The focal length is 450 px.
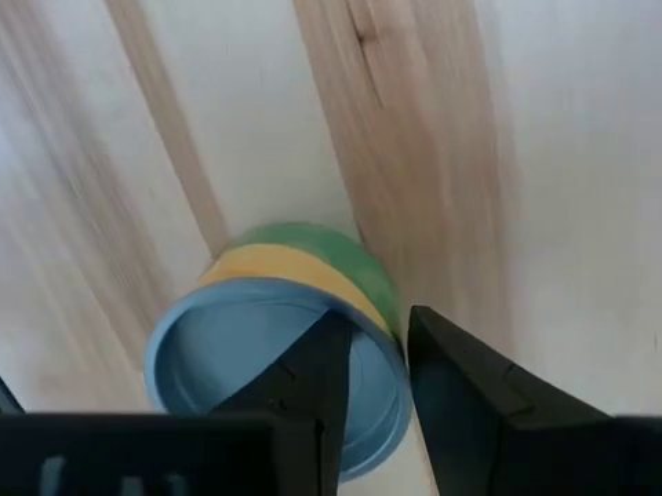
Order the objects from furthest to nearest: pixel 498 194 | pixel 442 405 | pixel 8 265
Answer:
1. pixel 8 265
2. pixel 498 194
3. pixel 442 405

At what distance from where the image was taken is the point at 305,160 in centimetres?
10.3

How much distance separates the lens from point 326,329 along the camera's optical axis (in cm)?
8.9

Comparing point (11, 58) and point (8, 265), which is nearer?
point (11, 58)

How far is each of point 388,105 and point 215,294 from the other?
0.181 feet

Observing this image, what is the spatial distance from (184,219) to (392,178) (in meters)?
0.05

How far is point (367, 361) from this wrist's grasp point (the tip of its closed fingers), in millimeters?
9

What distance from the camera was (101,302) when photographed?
0.418ft

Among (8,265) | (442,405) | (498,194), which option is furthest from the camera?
(8,265)

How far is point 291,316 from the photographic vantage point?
0.353ft

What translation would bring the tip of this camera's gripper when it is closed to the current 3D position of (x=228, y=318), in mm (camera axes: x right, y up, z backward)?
(-38, 2, -1)

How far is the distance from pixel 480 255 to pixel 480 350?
0.03m

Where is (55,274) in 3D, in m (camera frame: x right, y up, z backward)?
(-0.076, -0.008, -0.125)

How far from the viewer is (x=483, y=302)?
0.11 m

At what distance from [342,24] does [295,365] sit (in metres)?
0.07

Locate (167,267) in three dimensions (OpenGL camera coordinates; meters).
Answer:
(-0.043, -0.005, -0.120)

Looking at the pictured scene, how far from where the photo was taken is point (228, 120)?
101 mm

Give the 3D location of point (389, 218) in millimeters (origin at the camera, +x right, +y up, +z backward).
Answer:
(14, 7, -107)

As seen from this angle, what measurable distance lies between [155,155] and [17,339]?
0.08m

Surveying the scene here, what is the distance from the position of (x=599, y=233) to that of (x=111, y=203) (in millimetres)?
118

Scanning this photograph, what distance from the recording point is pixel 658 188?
0.10 metres

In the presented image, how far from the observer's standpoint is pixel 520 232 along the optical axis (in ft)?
0.34

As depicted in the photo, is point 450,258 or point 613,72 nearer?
point 613,72

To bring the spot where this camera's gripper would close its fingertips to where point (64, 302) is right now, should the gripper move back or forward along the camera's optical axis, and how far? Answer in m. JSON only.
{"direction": "forward", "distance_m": 0.020}

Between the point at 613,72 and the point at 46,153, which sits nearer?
the point at 613,72

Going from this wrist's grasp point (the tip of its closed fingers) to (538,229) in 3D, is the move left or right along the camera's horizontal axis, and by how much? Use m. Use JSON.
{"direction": "right", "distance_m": 0.036}

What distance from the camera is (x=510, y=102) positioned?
0.09 metres
